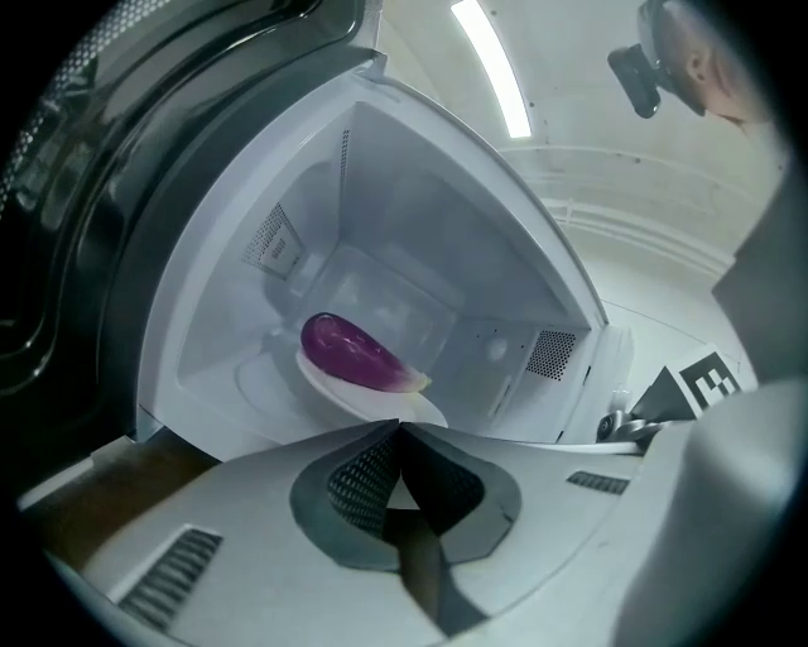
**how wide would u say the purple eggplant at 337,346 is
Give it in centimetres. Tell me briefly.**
Best guess: 4.0 cm.

